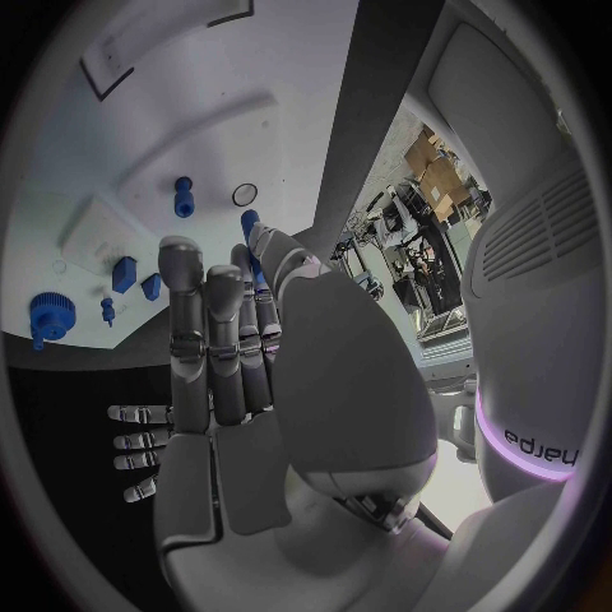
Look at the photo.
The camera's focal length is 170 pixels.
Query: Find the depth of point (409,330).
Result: 120.0 in
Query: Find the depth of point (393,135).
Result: 46.0 in
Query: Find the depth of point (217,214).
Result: 5.1 in
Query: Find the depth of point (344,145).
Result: 5.5 in
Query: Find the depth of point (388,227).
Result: 95.8 in
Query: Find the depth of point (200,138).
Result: 2.8 in
